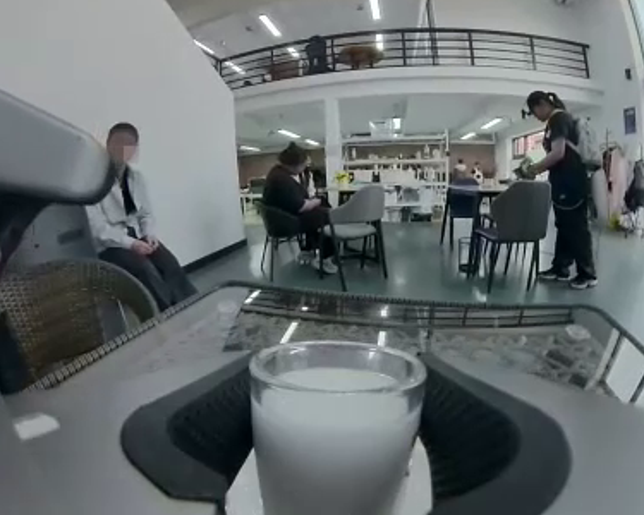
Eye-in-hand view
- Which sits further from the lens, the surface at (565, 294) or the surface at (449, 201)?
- the surface at (449, 201)
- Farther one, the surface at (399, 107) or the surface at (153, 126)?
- the surface at (399, 107)
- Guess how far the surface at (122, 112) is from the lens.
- 4.7 ft
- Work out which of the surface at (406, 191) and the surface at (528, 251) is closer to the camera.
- the surface at (528, 251)
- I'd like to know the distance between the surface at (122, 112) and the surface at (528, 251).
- 13.1 ft
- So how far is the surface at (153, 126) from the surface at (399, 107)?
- 15.3 ft
